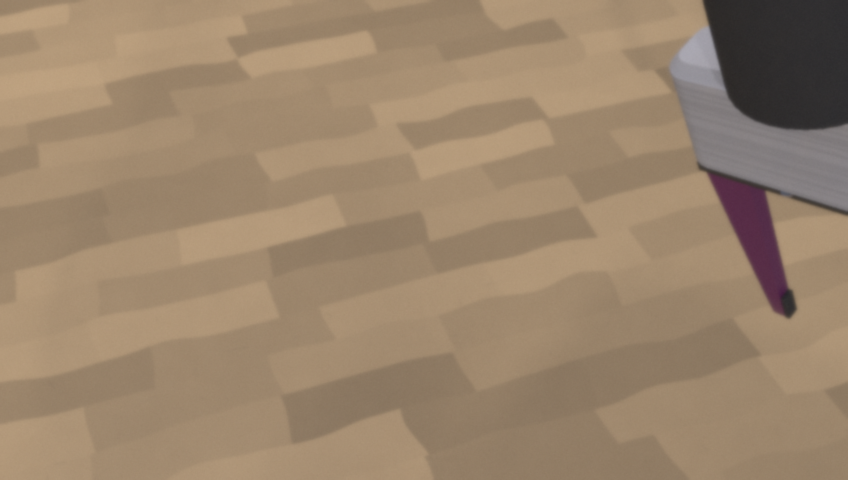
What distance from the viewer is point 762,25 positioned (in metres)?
0.337

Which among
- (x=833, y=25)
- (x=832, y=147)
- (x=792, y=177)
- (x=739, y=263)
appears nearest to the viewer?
(x=833, y=25)

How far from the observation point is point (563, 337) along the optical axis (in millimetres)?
664

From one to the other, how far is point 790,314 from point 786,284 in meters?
0.016

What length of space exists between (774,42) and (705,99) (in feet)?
0.244

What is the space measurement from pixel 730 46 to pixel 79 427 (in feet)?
1.398

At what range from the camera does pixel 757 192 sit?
1.516 ft

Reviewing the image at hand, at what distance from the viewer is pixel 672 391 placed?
2.078 feet

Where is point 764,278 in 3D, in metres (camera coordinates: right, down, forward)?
(0.157, 0.018, 0.502)

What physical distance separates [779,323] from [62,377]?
435mm

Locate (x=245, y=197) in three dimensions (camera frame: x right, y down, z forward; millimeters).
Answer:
(-125, -30, 761)

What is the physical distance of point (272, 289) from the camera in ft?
2.278

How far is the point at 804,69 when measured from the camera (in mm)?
343

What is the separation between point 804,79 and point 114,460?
421 millimetres

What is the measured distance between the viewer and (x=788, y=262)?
71.3cm

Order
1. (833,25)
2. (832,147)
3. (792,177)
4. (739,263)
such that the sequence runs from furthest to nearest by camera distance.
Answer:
(739,263) → (792,177) → (832,147) → (833,25)

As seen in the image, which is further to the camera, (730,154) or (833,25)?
(730,154)

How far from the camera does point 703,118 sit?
423 mm

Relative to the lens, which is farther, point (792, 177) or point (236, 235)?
point (236, 235)

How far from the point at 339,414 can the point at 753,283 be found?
28.1cm

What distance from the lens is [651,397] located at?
2.067 feet

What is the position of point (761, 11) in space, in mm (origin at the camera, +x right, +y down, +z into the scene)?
(103, -70, 333)

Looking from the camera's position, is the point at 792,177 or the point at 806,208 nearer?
the point at 792,177
